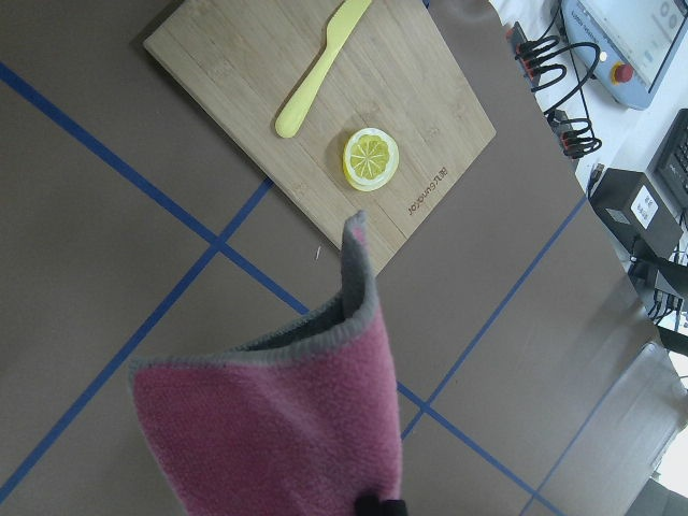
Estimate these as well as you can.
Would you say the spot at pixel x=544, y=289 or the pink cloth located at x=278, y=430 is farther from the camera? The farther one is the spot at pixel x=544, y=289.
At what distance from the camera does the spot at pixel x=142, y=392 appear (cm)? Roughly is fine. Estimated at 18 centimetres.
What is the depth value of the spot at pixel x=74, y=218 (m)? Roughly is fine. It's about 0.42 metres away.
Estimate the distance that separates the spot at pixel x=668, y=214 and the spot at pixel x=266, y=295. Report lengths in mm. Approximately 837 millimetres.
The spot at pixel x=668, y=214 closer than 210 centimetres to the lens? Yes.
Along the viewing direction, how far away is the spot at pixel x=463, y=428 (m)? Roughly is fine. Around 0.76 metres.
